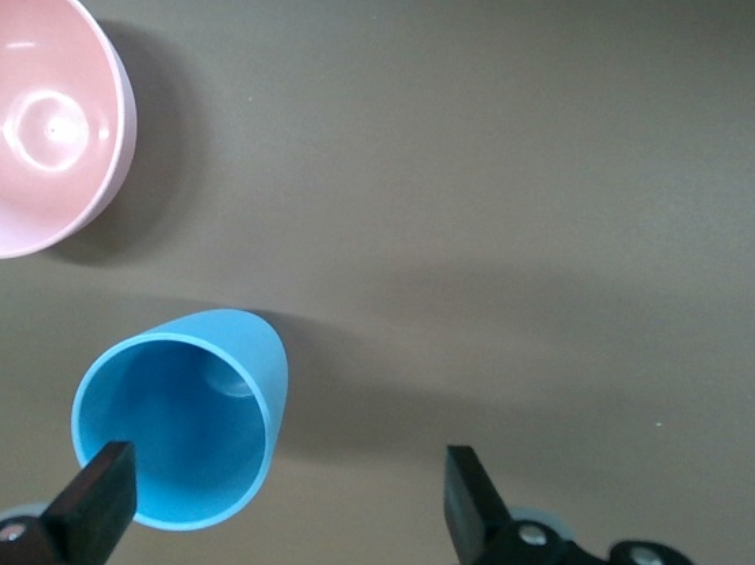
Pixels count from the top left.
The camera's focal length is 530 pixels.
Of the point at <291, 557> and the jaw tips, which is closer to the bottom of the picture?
the point at <291, 557>

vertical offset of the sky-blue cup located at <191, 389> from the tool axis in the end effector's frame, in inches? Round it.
1 in down

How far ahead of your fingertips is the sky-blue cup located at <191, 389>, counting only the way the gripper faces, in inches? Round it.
5 in

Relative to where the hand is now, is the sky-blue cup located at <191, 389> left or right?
left

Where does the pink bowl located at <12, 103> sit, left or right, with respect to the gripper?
left

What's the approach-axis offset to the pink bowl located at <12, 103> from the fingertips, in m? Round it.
0.14 m

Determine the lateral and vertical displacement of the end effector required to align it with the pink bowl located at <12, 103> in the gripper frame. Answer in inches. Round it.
6 in left, 5 in up

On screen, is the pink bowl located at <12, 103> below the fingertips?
no

